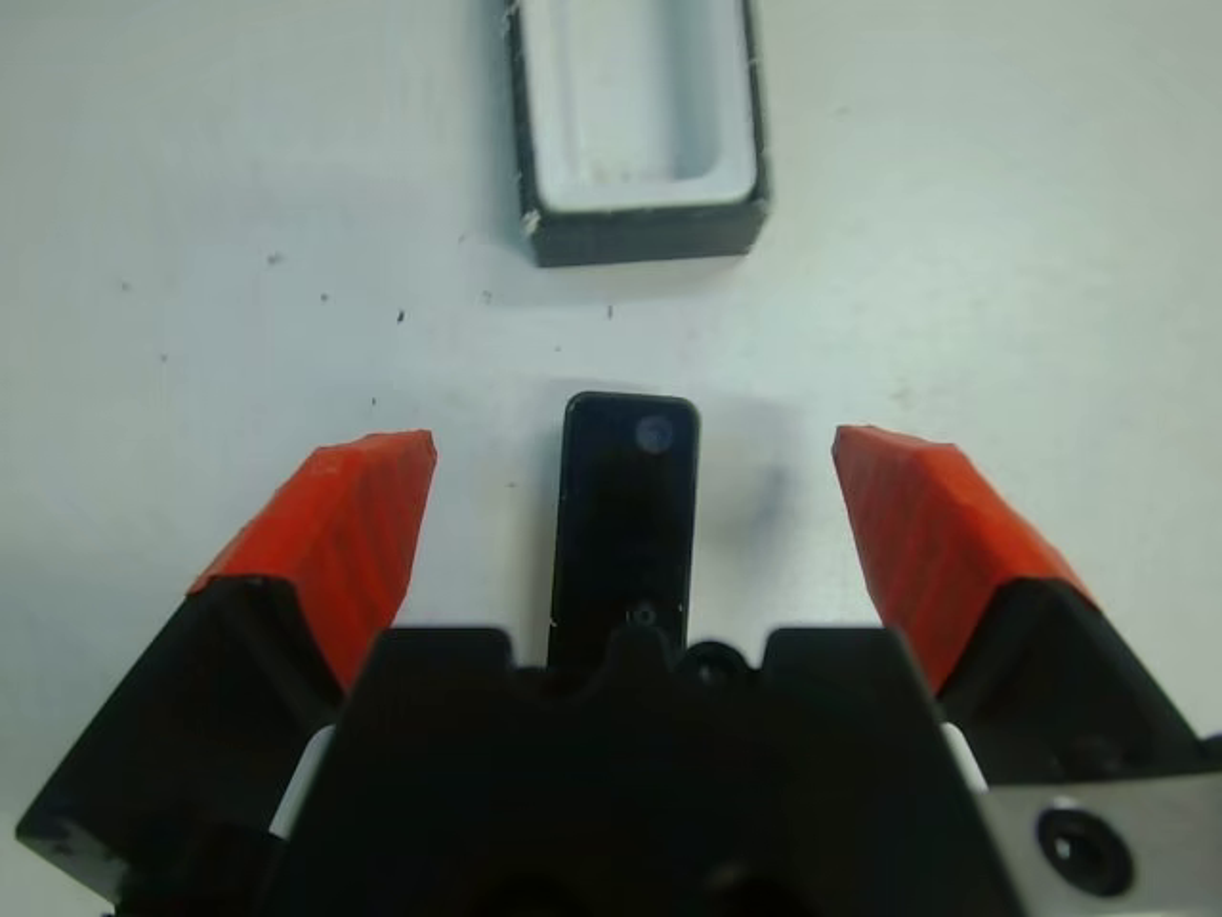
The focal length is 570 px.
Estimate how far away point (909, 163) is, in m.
0.128
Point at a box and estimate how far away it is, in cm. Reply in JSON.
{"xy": [634, 115], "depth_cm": 12.7}
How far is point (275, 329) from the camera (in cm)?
12.9
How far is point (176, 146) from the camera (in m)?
0.130
